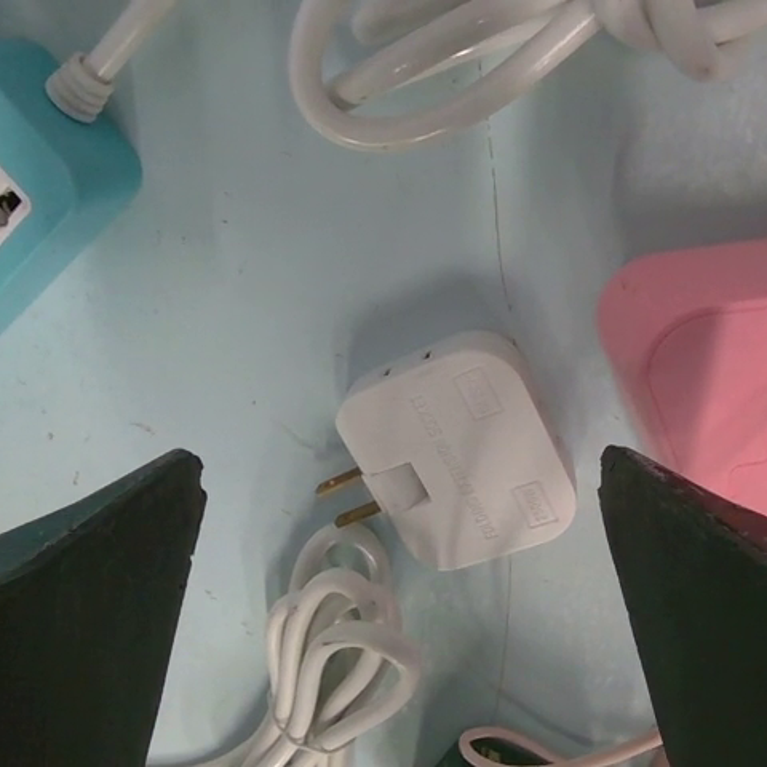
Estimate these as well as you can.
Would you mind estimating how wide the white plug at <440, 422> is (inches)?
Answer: Close to 2.2 in.
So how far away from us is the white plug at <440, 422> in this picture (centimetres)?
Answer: Close to 19.0 cm.
